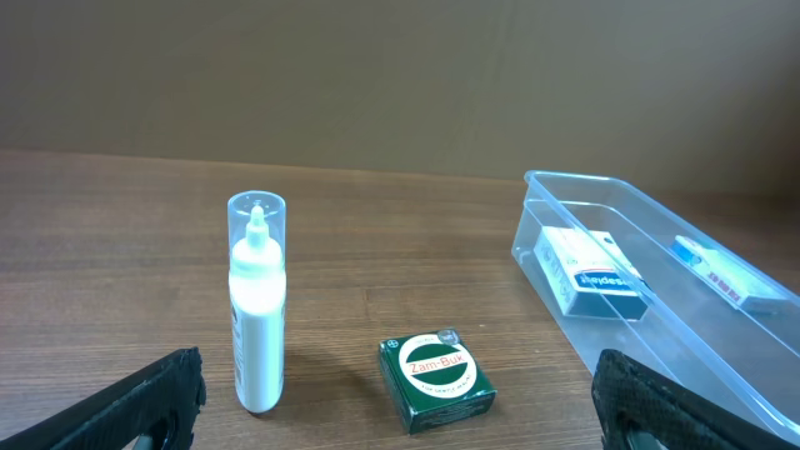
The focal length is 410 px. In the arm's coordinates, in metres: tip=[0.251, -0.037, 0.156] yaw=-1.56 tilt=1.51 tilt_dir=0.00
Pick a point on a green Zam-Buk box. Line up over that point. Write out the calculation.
Green Zam-Buk box: at (443, 393)
Going straight down, the gripper lands: below the picture
Gap right in the picture ≈ 0.051 m
Gap up in the picture ≈ 0.111 m
Picture right, in the arm's axes = (cos(yaw), sin(yaw)) = (cos(-1.56), sin(-1.56)) = (0.011, -1.000)
Picture up, in the arm's axes = (-sin(yaw), cos(yaw)) = (1.000, 0.011)
Move = gap right * picture right + gap up * picture up = 0.051 * (0.011, -1.000) + 0.111 * (1.000, 0.011) = (0.112, -0.050) m
Target = tip + move = (0.251, -0.037) + (0.112, -0.050) = (0.363, -0.087) m
Distance to move = sqrt(0.112^2 + (-0.050)^2) = 0.123 m
Lined up to begin with (within 0.02 m)? 0.123 >= 0.02, so no
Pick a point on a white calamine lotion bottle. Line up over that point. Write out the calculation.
White calamine lotion bottle: at (256, 208)
Going straight down, the gripper lands: below the picture
Gap right in the picture ≈ -0.070 m
Gap up in the picture ≈ 0.117 m
Picture right, in the arm's axes = (cos(yaw), sin(yaw)) = (cos(-1.56), sin(-1.56)) = (0.011, -1.000)
Picture up, in the arm's axes = (-sin(yaw), cos(yaw)) = (1.000, 0.011)
Move = gap right * picture right + gap up * picture up = -0.070 * (0.011, -1.000) + 0.117 * (1.000, 0.011) = (0.116, 0.071) m
Target = tip + move = (0.251, -0.037) + (0.116, 0.071) = (0.367, 0.034) m
Distance to move = sqrt(0.116^2 + 0.071^2) = 0.136 m
Lined up to begin with (within 0.02 m)? 0.136 >= 0.02, so no
